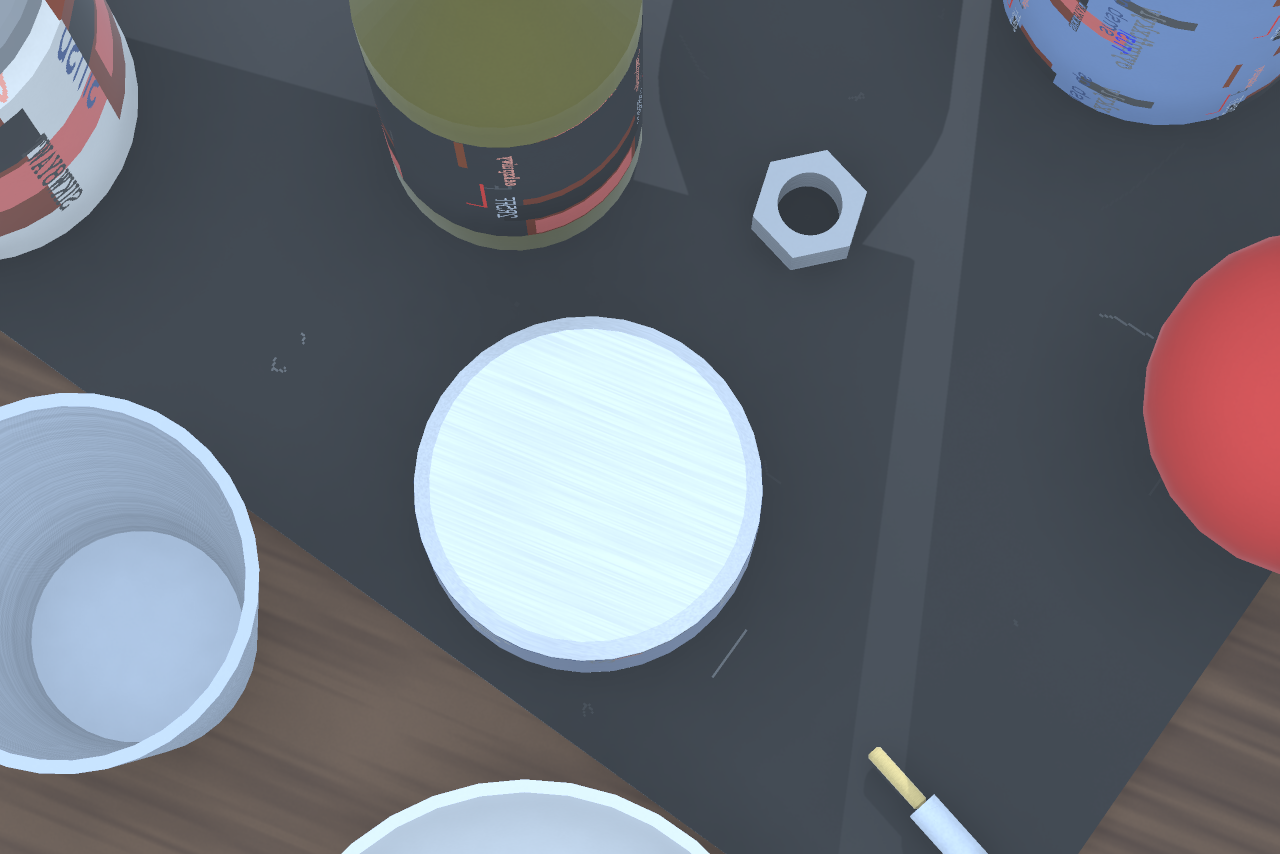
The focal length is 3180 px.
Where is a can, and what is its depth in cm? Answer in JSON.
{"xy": [588, 493], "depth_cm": 77.1}
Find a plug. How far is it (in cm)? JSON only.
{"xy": [928, 811], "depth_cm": 78.3}
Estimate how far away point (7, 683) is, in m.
0.766
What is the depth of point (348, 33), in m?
0.828
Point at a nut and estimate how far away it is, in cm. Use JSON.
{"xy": [819, 177], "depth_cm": 81.1}
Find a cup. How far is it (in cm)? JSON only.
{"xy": [116, 585], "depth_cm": 80.0}
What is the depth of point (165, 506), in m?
0.775
